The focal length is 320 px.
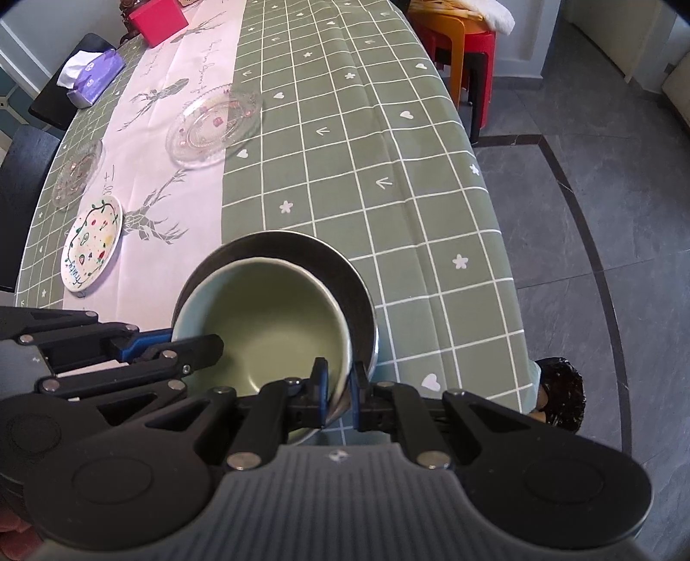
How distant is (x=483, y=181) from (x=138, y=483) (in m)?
0.350

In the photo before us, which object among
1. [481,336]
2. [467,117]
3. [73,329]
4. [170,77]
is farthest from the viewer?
[467,117]

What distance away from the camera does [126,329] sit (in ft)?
0.474

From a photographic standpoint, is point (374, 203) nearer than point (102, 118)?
Yes

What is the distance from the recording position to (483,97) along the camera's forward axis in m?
0.956

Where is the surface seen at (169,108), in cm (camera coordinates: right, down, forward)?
(-28.7, -30.8, 42.7)

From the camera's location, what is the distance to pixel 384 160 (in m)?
0.318

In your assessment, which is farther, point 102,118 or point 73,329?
point 102,118

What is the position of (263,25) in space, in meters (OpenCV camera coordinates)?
(-0.153, -0.529, 0.471)

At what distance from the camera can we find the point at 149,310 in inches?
12.48

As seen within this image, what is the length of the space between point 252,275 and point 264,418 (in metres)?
0.096

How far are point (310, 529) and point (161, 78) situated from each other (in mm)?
734

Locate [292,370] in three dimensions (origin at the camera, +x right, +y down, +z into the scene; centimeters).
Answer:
(-2.6, 4.4, 17.4)

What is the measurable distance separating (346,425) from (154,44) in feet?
3.124

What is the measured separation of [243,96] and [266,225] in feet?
0.767

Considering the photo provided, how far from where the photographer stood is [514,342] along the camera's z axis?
9.74 inches

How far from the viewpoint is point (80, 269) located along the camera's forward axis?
1.165ft

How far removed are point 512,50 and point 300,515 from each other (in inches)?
67.54

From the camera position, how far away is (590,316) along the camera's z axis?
90.4cm

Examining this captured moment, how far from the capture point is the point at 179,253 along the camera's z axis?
0.329 m

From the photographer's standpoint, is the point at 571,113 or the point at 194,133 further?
the point at 571,113

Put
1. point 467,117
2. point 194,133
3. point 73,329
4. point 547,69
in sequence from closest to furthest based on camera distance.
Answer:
point 73,329
point 194,133
point 467,117
point 547,69

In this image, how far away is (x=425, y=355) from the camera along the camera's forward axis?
0.258 meters
